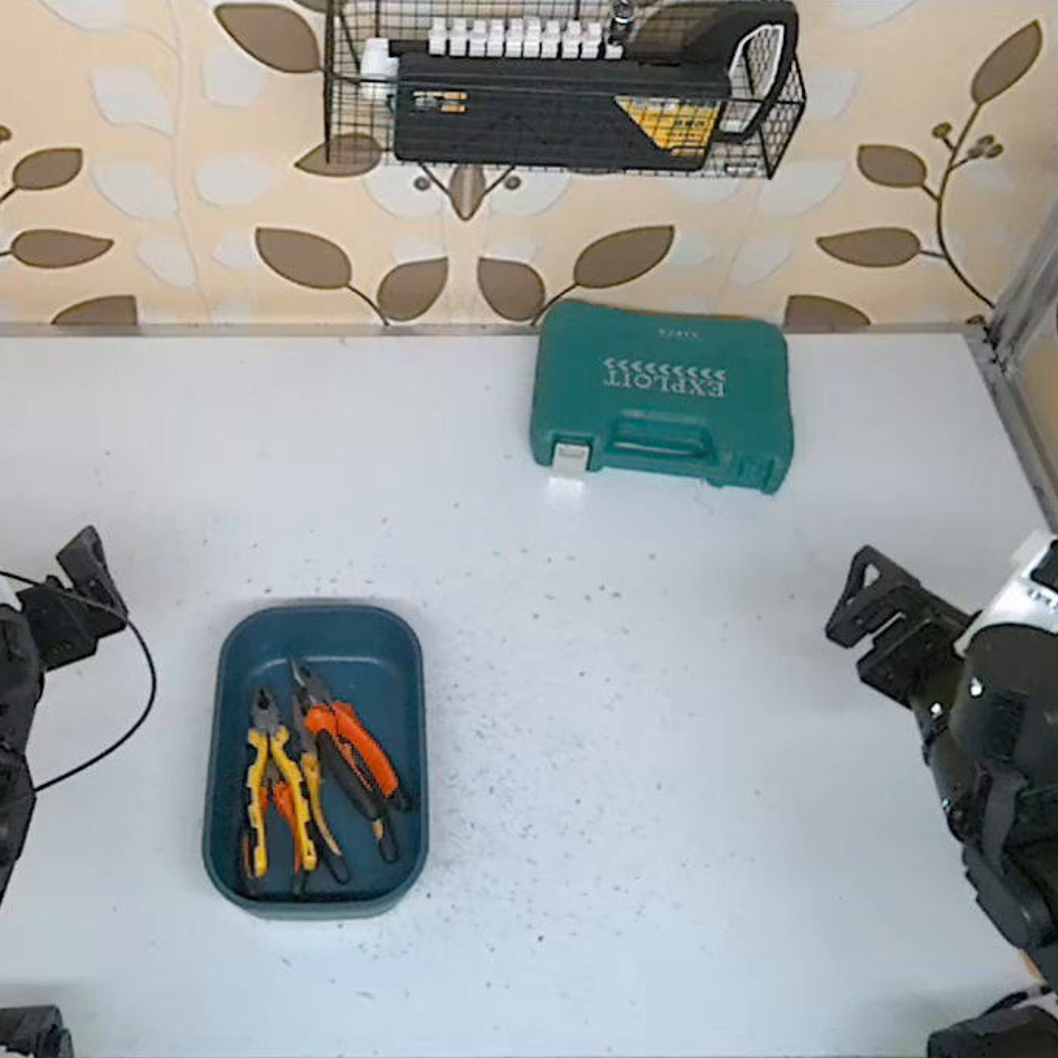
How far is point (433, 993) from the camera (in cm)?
82.2
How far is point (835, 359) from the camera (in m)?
1.218
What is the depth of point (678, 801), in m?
0.907
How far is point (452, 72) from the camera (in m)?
0.852
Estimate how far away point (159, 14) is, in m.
0.989
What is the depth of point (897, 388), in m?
1.173
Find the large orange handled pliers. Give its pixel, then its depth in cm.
(346, 742), 91.5 cm
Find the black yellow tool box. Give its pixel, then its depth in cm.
(658, 104), 85.3 cm
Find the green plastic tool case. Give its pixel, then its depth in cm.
(615, 387), 112.2 cm
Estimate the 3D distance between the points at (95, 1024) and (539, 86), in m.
0.747
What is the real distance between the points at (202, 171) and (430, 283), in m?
0.268
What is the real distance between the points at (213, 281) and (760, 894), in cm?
78.3
